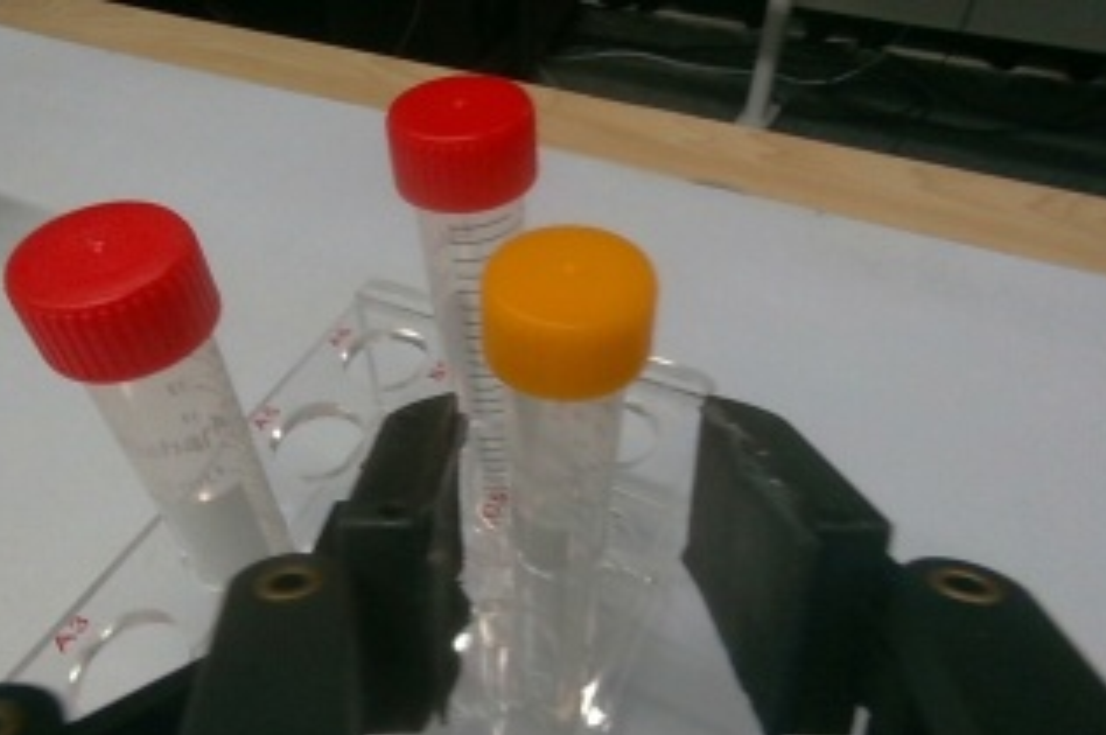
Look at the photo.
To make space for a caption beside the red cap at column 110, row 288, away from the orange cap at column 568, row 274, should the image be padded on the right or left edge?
left
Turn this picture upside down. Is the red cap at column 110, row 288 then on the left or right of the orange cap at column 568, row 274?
right
